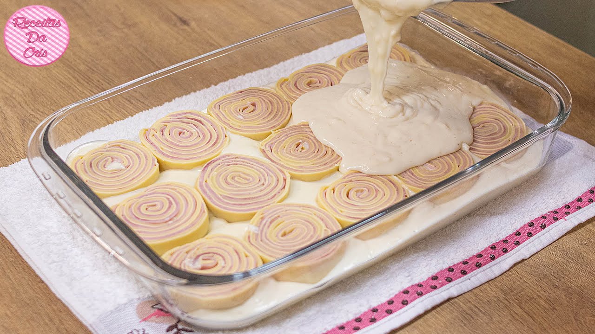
In this image, the depth of the pink ham swirl at pixel (295, 236) is roughly 588 mm.
In this image, the depth of the point at (311, 229) is roughly 594 mm.
In this image, the depth of the point at (376, 100) is roughly 686 mm.
In this image, the depth of the point at (497, 191) is roughly 650 mm.
In this image, the depth of the point at (332, 286) is roughly 590 mm.
The distance of the pink ham swirl at pixel (295, 236) from the point at (332, 286) is about 39 mm.
